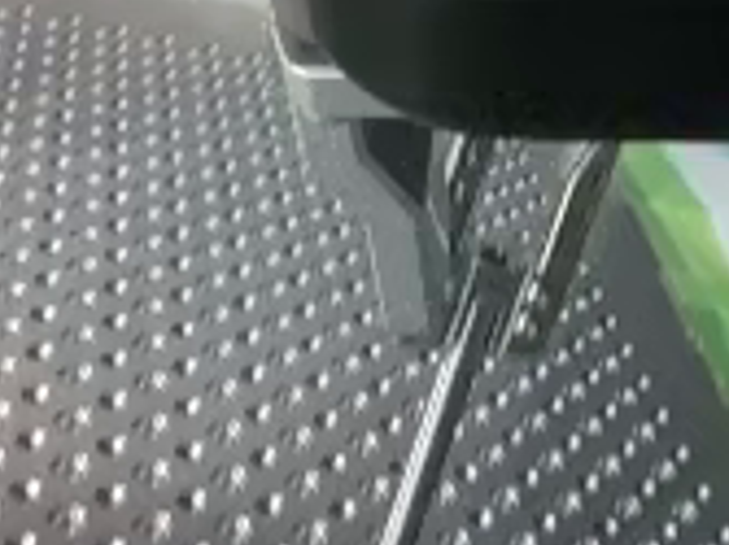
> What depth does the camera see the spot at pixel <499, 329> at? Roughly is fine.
26 centimetres
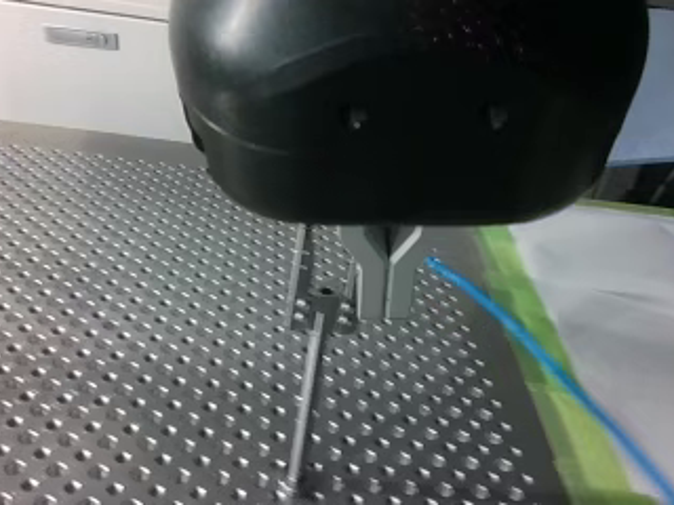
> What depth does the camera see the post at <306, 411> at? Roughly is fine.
31 centimetres
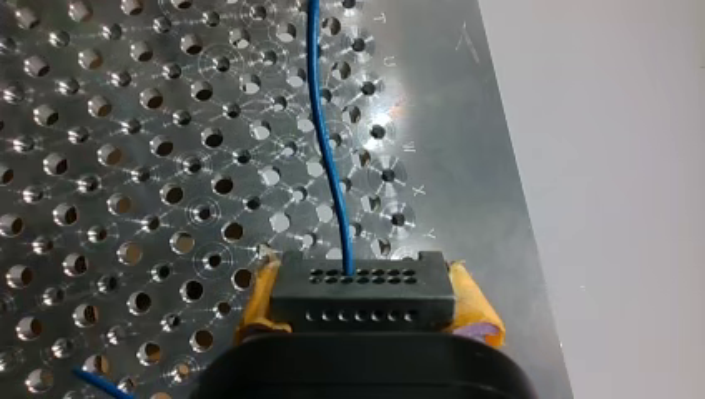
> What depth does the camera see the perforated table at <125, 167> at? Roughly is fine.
20 centimetres
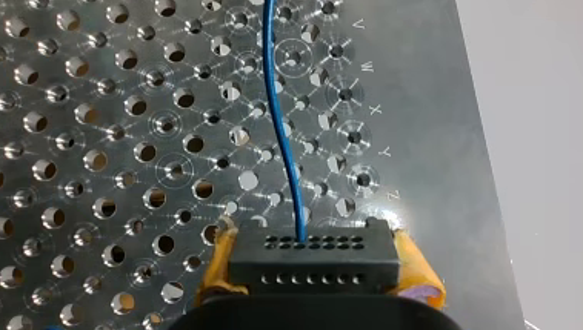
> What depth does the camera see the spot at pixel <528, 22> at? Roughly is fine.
23 centimetres
